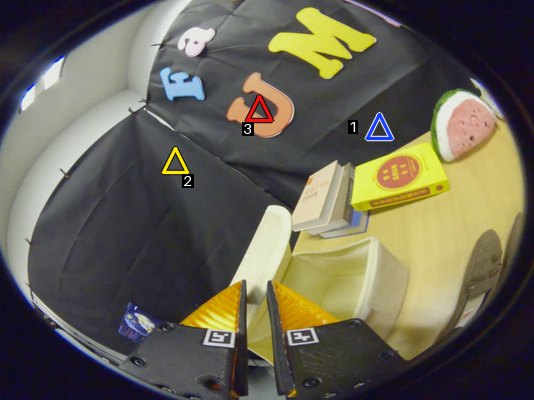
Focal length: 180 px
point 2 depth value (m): 0.988
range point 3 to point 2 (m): 0.618
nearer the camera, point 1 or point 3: point 1
